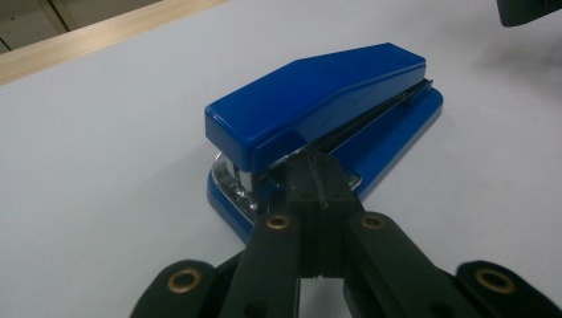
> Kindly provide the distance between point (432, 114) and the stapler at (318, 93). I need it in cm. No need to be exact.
10 cm.
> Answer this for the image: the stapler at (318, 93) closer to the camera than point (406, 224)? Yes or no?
Yes.
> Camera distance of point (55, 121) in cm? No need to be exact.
17 cm.
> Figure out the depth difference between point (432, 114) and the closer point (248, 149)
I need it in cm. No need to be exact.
8 cm.
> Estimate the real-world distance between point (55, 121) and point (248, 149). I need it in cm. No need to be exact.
16 cm.
